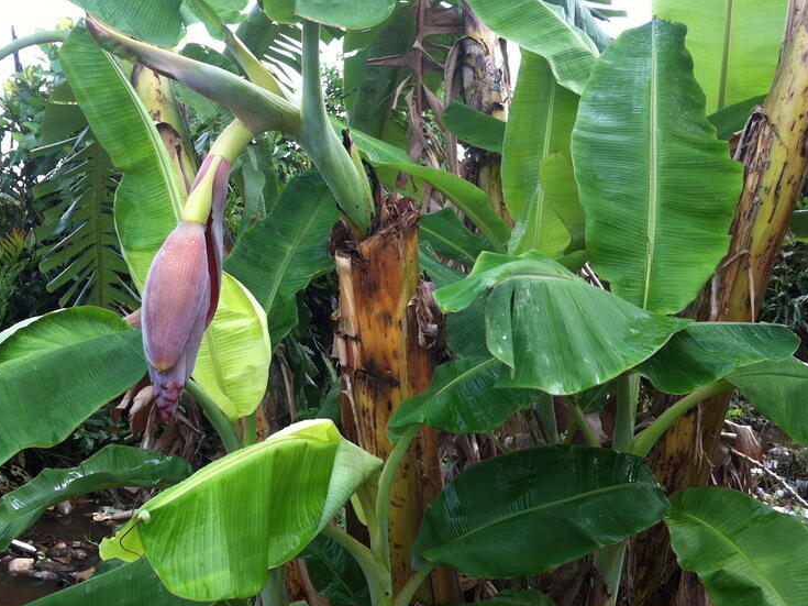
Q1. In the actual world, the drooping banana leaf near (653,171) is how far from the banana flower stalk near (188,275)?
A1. approx 0.81 meters

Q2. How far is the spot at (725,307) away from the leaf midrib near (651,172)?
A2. ~0.36 meters

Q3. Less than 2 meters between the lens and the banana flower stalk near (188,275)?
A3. yep

